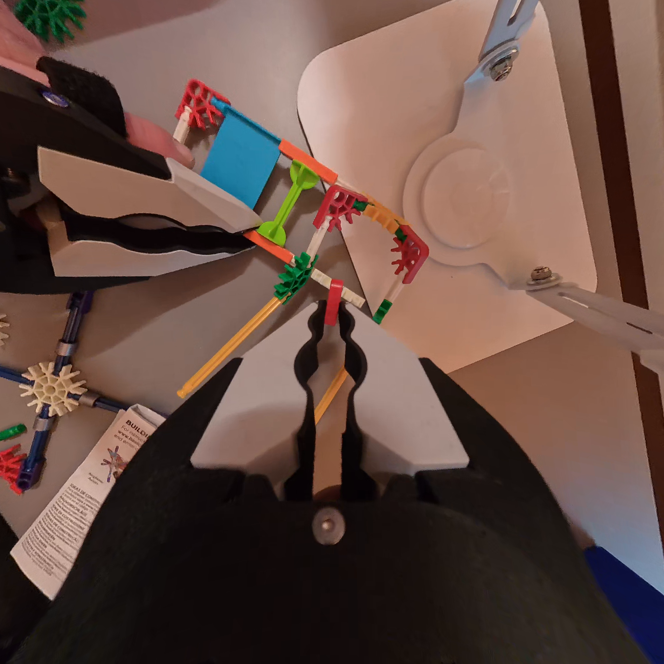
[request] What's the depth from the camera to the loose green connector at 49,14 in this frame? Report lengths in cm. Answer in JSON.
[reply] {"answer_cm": 15.5}
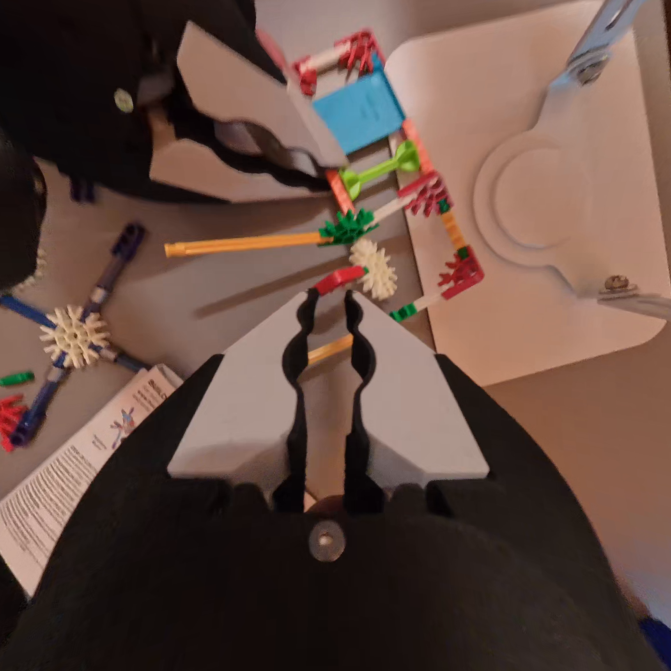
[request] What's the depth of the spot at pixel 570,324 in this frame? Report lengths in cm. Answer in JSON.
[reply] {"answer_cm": 21.8}
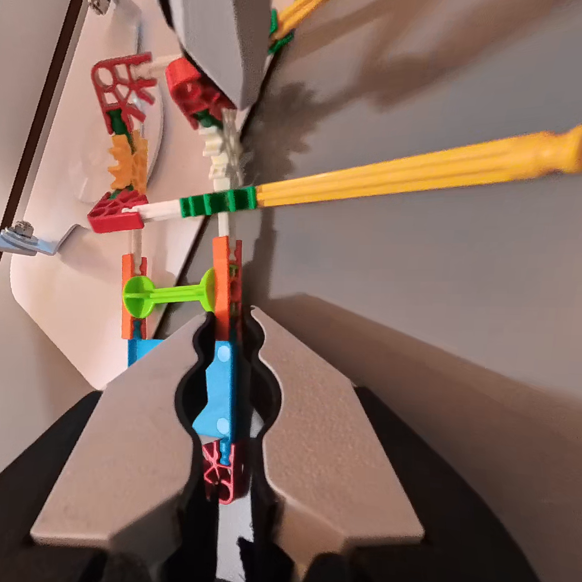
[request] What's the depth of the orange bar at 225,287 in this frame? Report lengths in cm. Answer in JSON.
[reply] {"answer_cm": 13.9}
